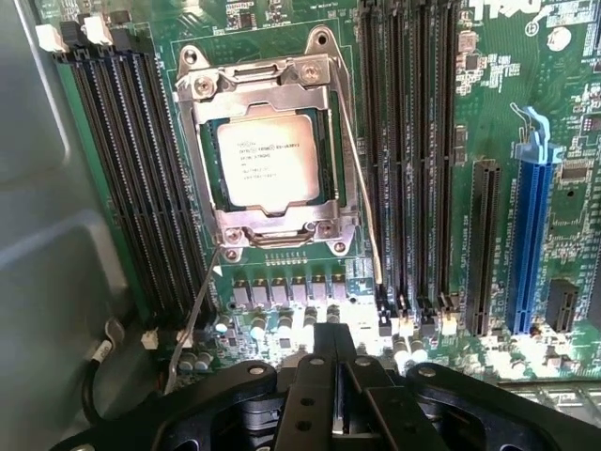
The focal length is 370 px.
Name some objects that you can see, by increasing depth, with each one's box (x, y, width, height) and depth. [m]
black PCIe slot: [433, 2, 25, 297], 0.139 m
black PCIe slot: [360, 0, 28, 262], 0.142 m
blue PCIe slot: [506, 107, 56, 227], 0.146 m
black PCIe slot: [387, 3, 24, 312], 0.154 m
metal CPU socket bracket: [175, 25, 184, 237], 0.155 m
black RAM slot: [466, 161, 35, 175], 0.156 m
black RAM slot: [57, 36, 149, 292], 0.162 m
green motherboard: [35, 0, 566, 380], 0.164 m
black cable: [81, 359, 24, 67], 0.169 m
black PCIe slot: [88, 60, 84, 255], 0.173 m
black PCIe slot: [111, 56, 81, 262], 0.175 m
black PCIe slot: [71, 65, 91, 247], 0.187 m
silver cylindrical capacitor: [410, 340, 18, 24], 0.198 m
silver cylindrical capacitor: [278, 316, 14, 22], 0.200 m
silver cylindrical capacitor: [250, 317, 17, 25], 0.200 m
silver cylindrical capacitor: [215, 315, 16, 19], 0.203 m
silver cylindrical capacitor: [194, 352, 18, 19], 0.215 m
silver cylindrical capacitor: [178, 352, 19, 19], 0.215 m

